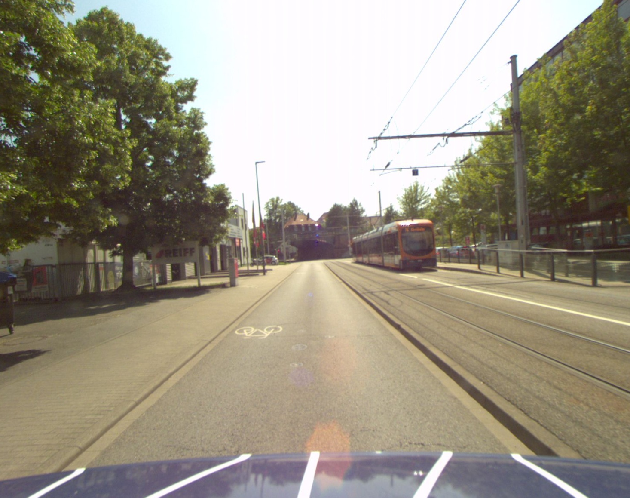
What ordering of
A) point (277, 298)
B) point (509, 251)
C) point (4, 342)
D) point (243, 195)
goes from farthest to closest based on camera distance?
point (243, 195) > point (509, 251) > point (277, 298) > point (4, 342)

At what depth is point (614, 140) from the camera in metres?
16.2

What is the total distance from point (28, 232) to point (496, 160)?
2364 centimetres

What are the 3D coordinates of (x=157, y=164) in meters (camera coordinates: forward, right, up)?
(15.24, -6.09, 3.23)

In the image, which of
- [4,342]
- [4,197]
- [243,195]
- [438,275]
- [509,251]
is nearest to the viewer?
[4,197]

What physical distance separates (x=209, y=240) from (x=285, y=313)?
898 cm

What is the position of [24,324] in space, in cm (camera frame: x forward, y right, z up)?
(1094, -814, -212)

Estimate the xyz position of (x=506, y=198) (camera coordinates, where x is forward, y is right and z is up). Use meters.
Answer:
(24.96, 12.18, 3.15)

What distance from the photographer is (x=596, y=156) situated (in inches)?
658

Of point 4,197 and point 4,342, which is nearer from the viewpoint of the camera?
point 4,197

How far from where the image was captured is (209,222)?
57.2 feet

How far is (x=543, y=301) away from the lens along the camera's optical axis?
1003 centimetres

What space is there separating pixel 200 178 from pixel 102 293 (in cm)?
758

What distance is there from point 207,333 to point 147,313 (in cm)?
386

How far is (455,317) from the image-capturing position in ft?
28.5

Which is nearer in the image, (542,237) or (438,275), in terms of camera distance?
(438,275)

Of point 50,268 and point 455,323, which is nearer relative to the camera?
point 455,323

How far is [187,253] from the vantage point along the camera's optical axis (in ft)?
60.2

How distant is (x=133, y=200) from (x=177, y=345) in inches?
477

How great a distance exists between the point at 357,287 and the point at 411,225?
8652mm

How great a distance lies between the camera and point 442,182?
126 feet

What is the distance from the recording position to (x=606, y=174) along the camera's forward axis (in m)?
19.3

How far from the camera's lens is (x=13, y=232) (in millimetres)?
6953
